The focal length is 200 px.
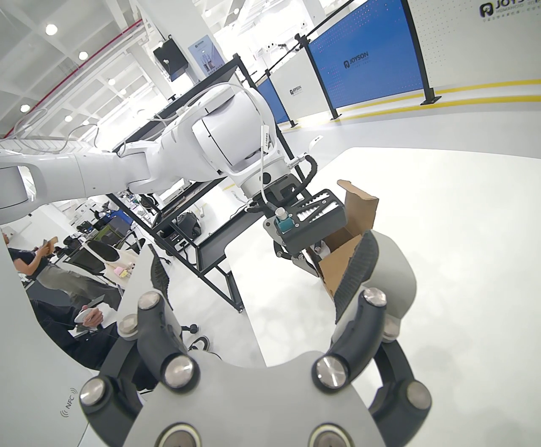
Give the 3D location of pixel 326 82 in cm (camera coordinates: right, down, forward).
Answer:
(82.9, -181.1, 246.2)

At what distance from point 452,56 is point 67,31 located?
5516 mm

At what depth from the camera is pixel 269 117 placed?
27.3 cm

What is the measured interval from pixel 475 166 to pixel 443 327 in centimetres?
34.1

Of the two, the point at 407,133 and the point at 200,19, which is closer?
the point at 407,133

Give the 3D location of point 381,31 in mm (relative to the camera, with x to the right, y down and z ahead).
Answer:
(1094, -1778, 1667)

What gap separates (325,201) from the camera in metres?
0.20

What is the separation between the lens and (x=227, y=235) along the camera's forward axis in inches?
50.30

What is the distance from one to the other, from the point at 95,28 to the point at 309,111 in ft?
14.05

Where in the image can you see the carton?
[352,220]

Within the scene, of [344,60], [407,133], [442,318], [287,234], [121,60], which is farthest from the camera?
[121,60]

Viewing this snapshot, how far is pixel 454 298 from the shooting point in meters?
0.26

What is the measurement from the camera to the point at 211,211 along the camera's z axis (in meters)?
3.06

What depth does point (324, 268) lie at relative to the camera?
295mm

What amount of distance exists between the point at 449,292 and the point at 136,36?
5.89 meters

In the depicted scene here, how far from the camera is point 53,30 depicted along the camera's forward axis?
2.84m

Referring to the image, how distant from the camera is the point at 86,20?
10.314 feet

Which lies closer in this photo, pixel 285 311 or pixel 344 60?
pixel 285 311
